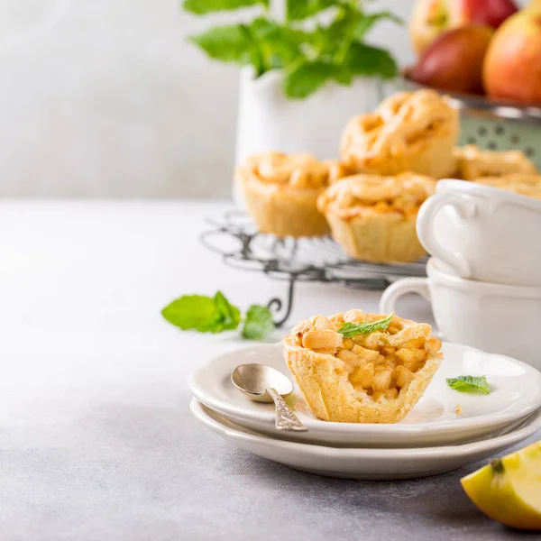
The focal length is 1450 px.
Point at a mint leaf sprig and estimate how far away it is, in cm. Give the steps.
Pixel: (217, 316)
Opposite edges: (163, 308), (273, 324)
Apparent span = sqrt((273 - 163)^2 + (324 - 308)^2) = 111 px
True span ≈ 6.3 cm
Depth = focal length * true span / apparent span = 1450 * 6.3 / 111 = 82.3 cm
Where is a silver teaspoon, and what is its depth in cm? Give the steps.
Pixel: (268, 391)
Opposite edges: (241, 364), (306, 430)
Apparent span = sqrt((306 - 241)^2 + (430 - 364)^2) = 93 px
True span ≈ 4.2 cm
Depth = focal length * true span / apparent span = 1450 * 4.2 / 93 = 65.5 cm
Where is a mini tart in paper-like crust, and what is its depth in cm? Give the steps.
Pixel: (362, 368)
Opposite edges: (287, 362), (436, 368)
Apparent span = sqrt((436 - 287)^2 + (368 - 362)^2) = 149 px
True span ≈ 6.5 cm
Depth = focal length * true span / apparent span = 1450 * 6.5 / 149 = 63.3 cm
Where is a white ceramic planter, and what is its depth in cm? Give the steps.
Pixel: (297, 115)
Opposite edges: (237, 126), (380, 99)
Apparent span = sqrt((380 - 237)^2 + (126 - 99)^2) = 146 px
True span ≈ 11.5 cm
Depth = focal length * true span / apparent span = 1450 * 11.5 / 146 = 114.2 cm
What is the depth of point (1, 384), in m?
0.73
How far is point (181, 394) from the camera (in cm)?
72.7
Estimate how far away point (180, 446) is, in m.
0.66
